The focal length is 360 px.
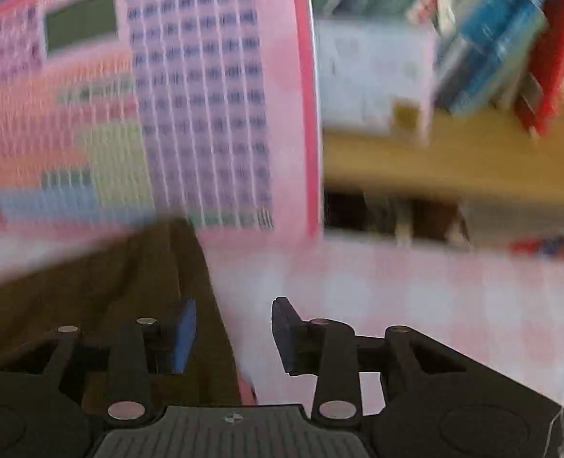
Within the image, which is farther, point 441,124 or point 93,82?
point 441,124

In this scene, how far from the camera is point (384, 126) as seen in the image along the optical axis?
0.746 ft

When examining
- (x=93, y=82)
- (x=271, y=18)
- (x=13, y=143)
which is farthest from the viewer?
(x=13, y=143)

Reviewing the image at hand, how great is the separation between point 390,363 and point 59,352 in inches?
3.15

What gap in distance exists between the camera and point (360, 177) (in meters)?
0.227

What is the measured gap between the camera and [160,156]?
219mm

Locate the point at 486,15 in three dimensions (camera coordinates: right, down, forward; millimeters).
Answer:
(143, -139, 181)

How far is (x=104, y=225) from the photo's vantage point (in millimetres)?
249

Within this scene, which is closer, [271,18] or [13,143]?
[271,18]

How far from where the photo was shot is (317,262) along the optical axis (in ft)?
0.750

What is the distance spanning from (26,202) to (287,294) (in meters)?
0.235

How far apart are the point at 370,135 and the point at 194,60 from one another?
0.411 ft

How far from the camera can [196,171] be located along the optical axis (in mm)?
220

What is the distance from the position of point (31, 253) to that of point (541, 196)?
0.406 m

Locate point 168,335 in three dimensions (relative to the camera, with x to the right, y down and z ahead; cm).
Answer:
(-2.9, 2.8, 8.9)

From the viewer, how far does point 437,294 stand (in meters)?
0.204

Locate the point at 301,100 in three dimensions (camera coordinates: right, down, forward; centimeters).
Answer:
(1.2, -7.1, 19.2)

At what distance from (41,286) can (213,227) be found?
142 mm

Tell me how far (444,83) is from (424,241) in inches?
4.48

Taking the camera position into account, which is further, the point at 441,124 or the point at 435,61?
the point at 441,124

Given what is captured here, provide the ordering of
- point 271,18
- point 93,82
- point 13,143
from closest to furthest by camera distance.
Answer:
point 271,18, point 93,82, point 13,143

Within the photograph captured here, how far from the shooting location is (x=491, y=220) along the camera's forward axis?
0.753 ft

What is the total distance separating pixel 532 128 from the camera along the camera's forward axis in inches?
8.88
